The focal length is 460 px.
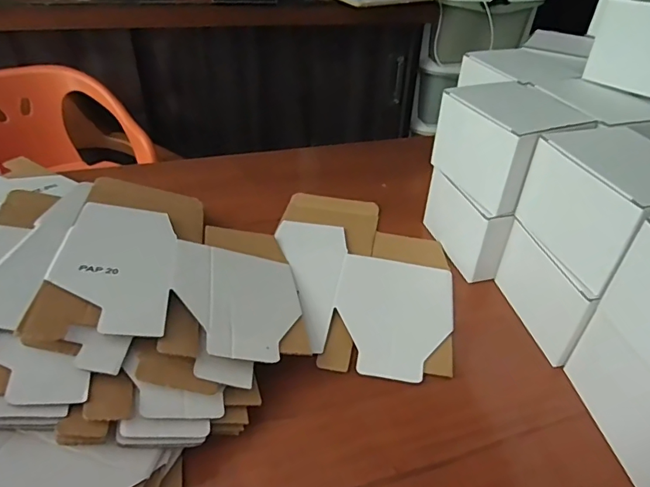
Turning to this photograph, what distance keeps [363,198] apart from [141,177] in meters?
0.278

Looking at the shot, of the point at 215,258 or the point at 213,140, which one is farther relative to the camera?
the point at 213,140

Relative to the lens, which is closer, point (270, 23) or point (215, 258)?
point (215, 258)

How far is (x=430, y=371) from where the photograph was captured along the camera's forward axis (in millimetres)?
383

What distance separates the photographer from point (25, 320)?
0.999ft

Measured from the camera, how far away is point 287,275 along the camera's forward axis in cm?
45.9

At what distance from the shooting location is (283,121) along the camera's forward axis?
4.120 feet

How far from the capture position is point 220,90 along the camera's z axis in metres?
1.172

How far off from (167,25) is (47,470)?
1.016 meters

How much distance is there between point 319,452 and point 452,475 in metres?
0.095

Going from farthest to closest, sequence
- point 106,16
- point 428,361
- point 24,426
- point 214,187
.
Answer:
point 106,16 > point 214,187 > point 428,361 > point 24,426

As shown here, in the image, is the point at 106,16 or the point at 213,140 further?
the point at 213,140

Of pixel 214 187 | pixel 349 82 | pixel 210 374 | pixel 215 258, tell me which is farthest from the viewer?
pixel 349 82

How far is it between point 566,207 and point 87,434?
372 millimetres

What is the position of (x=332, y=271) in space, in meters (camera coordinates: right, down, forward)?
(0.008, 0.029, 0.469)

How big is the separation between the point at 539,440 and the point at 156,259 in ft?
1.110

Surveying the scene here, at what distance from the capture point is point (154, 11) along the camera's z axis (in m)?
1.028

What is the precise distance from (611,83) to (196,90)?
3.091ft

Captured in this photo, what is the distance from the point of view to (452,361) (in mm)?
392

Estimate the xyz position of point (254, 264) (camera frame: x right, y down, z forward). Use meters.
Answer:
(-0.068, 0.020, 0.452)

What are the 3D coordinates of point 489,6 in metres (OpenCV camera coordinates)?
(0.420, -0.605, 1.162)

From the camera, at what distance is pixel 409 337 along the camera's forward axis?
1.326ft

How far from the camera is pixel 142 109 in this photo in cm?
111.9
